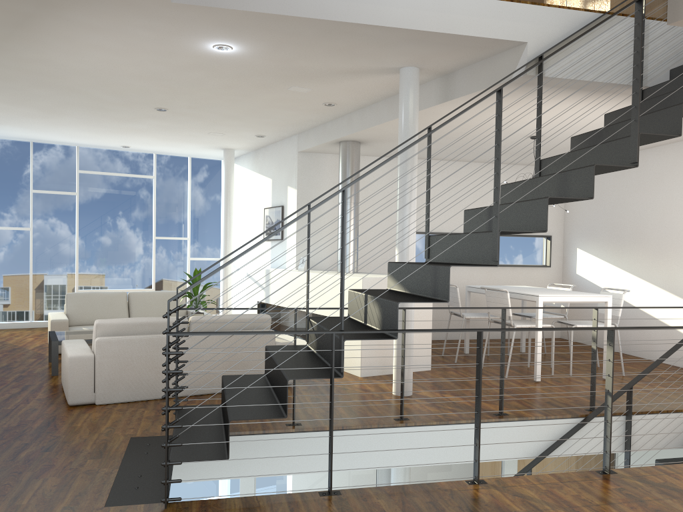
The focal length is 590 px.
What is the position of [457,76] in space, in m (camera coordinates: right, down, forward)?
(0.85, -1.43, 4.34)

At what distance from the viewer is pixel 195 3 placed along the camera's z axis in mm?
3277

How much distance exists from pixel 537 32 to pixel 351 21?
4.02 feet

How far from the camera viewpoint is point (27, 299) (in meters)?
7.68

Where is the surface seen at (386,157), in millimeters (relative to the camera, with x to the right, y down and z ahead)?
(536, -1356, 7042)

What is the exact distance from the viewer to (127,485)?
2.61m

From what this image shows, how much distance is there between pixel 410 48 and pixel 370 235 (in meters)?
3.30

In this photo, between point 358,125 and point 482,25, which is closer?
point 482,25

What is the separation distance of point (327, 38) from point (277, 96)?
1494 mm

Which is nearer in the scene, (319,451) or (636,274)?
(319,451)

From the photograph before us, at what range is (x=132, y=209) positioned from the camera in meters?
8.28

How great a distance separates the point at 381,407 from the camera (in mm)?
4019

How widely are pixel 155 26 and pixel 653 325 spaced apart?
5412 millimetres

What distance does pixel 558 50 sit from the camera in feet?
9.14

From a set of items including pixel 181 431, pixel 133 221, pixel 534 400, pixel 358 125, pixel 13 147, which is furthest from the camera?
pixel 133 221

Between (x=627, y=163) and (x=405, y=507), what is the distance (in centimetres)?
199

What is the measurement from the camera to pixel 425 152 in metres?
6.66

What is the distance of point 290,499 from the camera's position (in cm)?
250

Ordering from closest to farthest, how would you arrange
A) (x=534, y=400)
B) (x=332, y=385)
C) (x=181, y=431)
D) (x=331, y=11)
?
(x=332, y=385), (x=181, y=431), (x=331, y=11), (x=534, y=400)

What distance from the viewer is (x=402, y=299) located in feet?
9.27

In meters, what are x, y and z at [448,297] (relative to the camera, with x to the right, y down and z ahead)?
(0.49, 0.12, 2.70)

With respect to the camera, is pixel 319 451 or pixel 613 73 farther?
pixel 613 73

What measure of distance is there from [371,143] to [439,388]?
2.78 m
